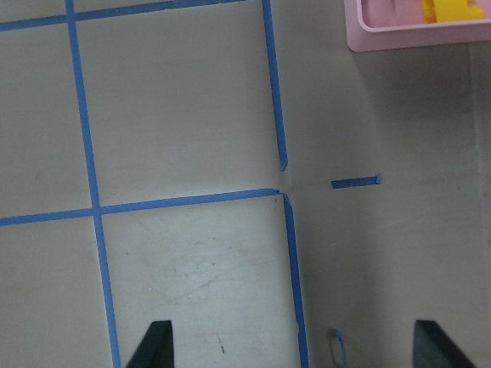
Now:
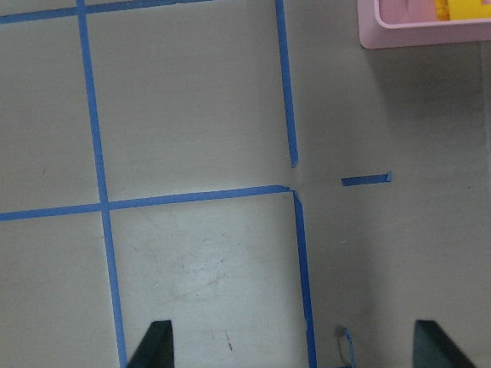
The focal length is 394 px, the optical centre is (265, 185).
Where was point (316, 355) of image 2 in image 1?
[308, 358]
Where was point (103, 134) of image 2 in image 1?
[94, 140]
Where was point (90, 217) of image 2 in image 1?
[82, 222]
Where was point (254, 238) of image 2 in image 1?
[245, 241]
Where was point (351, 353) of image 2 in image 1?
[343, 356]
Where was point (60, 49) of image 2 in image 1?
[51, 56]
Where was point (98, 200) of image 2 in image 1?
[90, 205]
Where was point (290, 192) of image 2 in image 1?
[280, 195]
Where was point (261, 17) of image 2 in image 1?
[249, 21]
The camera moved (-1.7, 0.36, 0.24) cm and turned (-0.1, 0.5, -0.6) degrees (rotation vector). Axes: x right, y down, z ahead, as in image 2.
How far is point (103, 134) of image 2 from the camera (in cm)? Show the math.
Same point in image 1: (94, 140)
Lens distortion: small
Corrected for the turn = (94, 140) rotated by (0.1, -0.5, 0.6) degrees = (90, 137)
Parallax in x = 90 − 103 = -13 px
Pixels from centre = 90 − 265 = -175 px
Depth = (focal length × move right − pixels from centre × move ahead) ÷ parallax = (394 × (-1.7) − (-175) × 0.24) ÷ (-13) = (-669.8 − (-42)) ÷ (-13) = -627.8 ÷ (-13) = 48.3 cm
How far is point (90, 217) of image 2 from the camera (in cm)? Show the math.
Same point in image 1: (82, 222)
Lens distortion: small
Corrected for the turn = (82, 222) rotated by (0.1, -0.5, 0.6) degrees = (77, 220)
Parallax in x = 77 − 90 = -13 px
Pixels from centre = 77 − 265 = -188 px
Depth = (focal length × move right − pixels from centre × move ahead) ÷ parallax = (394 × (-1.7) − (-188) × 0.24) ÷ (-13) = (-669.8 − (-45.12)) ÷ (-13) = -624.68 ÷ (-13) = 48.1 cm
